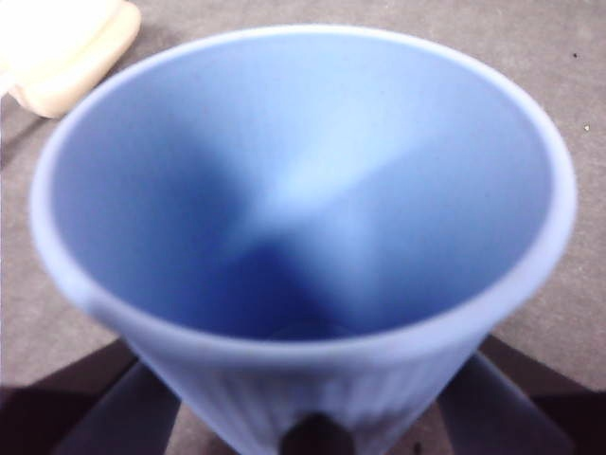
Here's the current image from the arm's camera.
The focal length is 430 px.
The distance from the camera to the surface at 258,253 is 12.4 centimeters.
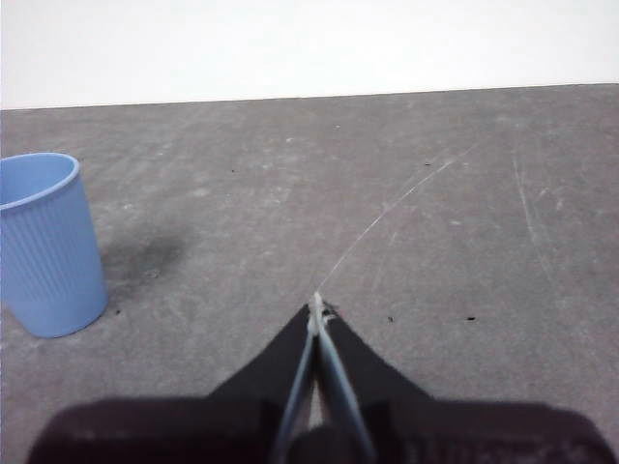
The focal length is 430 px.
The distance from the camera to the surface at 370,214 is 41.0 centimeters.
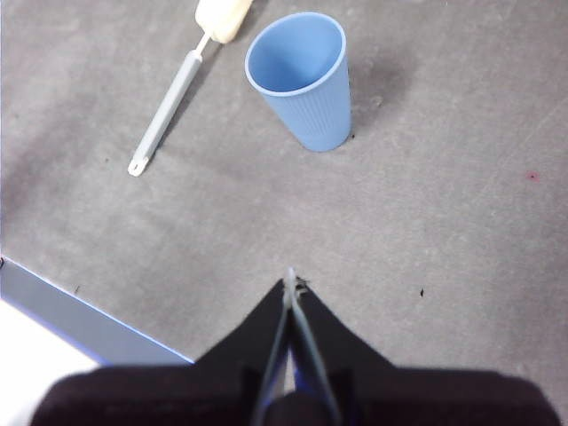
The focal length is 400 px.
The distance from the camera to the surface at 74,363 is 39.8 centimeters.
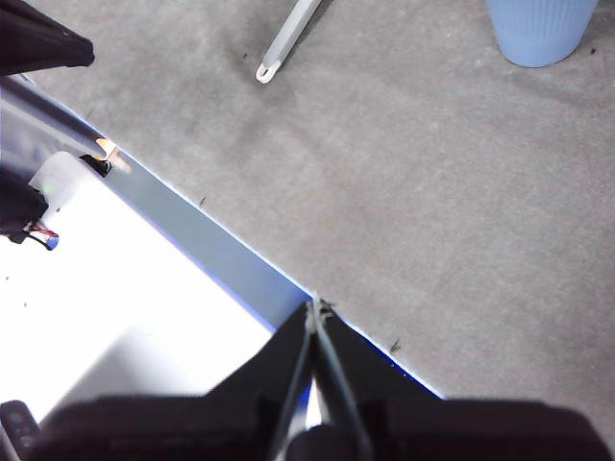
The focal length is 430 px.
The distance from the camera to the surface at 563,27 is 26.4 centimeters.
